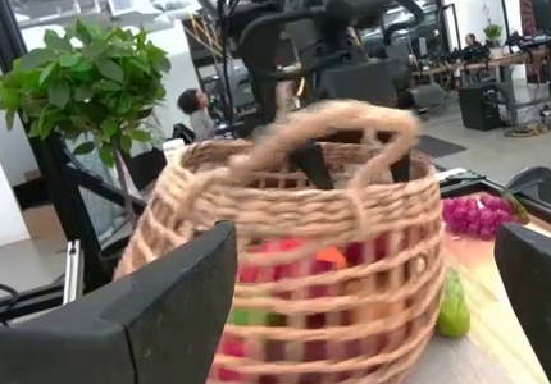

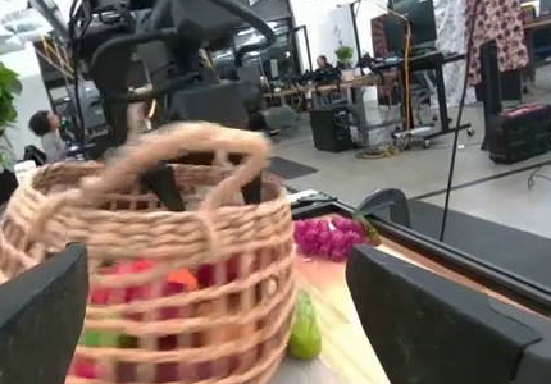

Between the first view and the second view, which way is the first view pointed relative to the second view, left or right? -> left
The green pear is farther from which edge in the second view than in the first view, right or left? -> right
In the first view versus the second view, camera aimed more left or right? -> left
